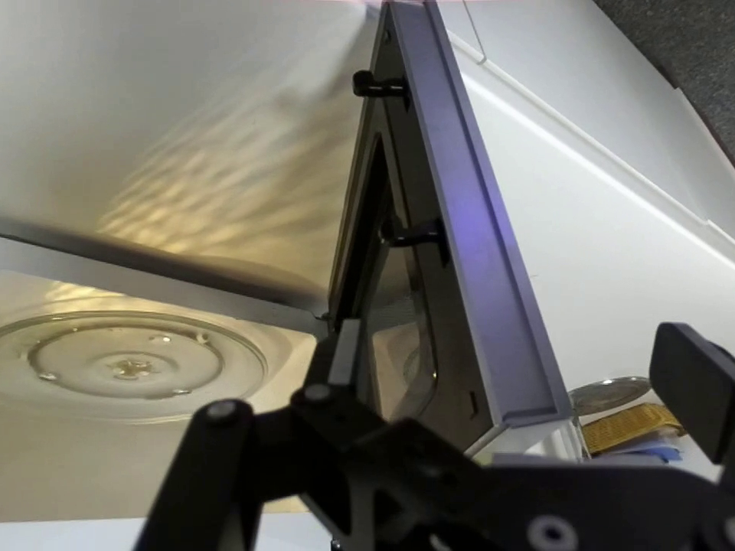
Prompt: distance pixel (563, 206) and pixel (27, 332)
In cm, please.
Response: around 49.8cm

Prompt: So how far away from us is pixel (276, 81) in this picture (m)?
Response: around 0.345m

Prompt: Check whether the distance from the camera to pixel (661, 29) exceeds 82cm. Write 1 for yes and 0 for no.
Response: 1

